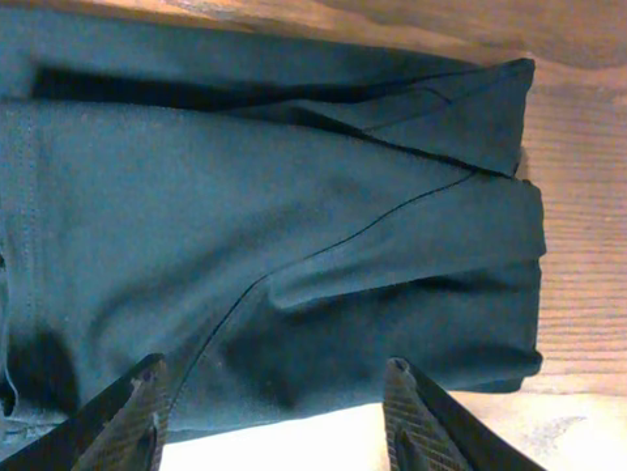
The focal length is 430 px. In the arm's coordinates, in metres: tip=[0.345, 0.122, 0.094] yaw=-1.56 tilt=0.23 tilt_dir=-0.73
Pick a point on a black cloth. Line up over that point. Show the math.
Black cloth: at (230, 200)
Spot straight below the gripper: (246, 268)
Error right in the picture ≈ -0.006 m
Error up in the picture ≈ 0.028 m
Picture right, in the arm's axes = (cos(yaw), sin(yaw)) = (cos(-1.56), sin(-1.56)) = (0.011, -1.000)
Picture up, in the arm's axes = (-sin(yaw), cos(yaw)) = (1.000, 0.011)
Move = error right × picture right + error up × picture up = -0.006 × (0.011, -1.000) + 0.028 × (1.000, 0.011) = (0.028, 0.006) m
New position = tip + move = (0.345, 0.122) + (0.028, 0.006) = (0.373, 0.128) m
Length of the move = √(0.028² + 0.006²) = 0.029 m
Already lined up (within 0.02 m)? 0.029 ≥ 0.02, so no
